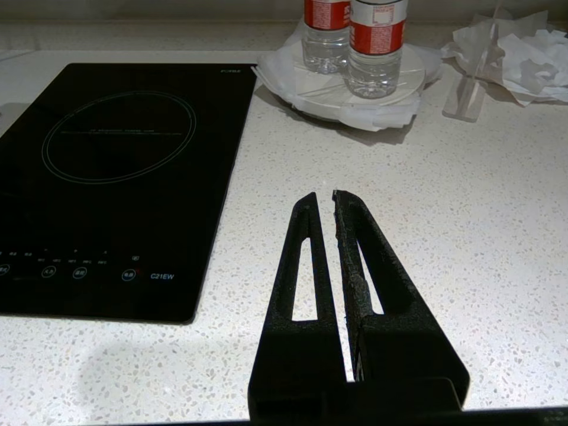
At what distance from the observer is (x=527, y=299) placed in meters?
0.319

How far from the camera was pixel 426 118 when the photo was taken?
490 millimetres

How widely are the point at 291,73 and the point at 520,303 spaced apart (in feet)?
1.232

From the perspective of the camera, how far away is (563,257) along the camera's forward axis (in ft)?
1.126

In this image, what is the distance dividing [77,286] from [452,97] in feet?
1.631

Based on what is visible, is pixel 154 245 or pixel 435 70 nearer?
pixel 154 245

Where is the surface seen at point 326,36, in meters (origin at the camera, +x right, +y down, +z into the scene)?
(0.054, -0.224, 0.481)

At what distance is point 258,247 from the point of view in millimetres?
371

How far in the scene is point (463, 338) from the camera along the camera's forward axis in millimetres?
301

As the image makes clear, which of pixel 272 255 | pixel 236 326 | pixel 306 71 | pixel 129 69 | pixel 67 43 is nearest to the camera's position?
pixel 236 326

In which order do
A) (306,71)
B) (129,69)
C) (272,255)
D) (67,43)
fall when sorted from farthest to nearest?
(67,43) > (129,69) > (306,71) > (272,255)

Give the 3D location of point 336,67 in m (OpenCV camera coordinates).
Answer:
(0.071, -0.195, 0.508)

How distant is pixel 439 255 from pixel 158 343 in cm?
26.0

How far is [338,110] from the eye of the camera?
1.490 ft

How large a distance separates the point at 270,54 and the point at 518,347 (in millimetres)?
444

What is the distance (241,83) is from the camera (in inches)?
21.98

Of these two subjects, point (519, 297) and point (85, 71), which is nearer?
point (519, 297)

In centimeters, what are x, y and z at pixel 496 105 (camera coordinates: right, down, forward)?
(28.7, -14.5, 50.0)

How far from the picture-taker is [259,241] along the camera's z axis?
37.6 cm

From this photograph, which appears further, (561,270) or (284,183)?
(284,183)

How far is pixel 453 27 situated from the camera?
0.583m

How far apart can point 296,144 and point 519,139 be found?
0.273 m

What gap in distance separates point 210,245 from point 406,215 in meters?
0.199
